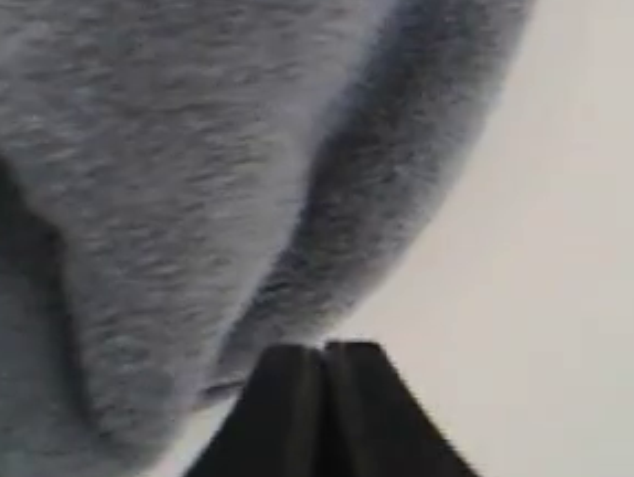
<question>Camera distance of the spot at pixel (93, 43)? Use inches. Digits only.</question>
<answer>5.8</answer>
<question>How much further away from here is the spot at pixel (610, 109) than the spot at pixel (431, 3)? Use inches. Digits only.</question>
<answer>2.4</answer>
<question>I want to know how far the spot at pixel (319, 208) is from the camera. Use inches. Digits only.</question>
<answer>8.2</answer>
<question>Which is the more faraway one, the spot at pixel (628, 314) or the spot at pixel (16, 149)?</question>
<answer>spot at pixel (628, 314)</answer>
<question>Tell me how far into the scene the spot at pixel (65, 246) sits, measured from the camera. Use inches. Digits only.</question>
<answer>6.5</answer>
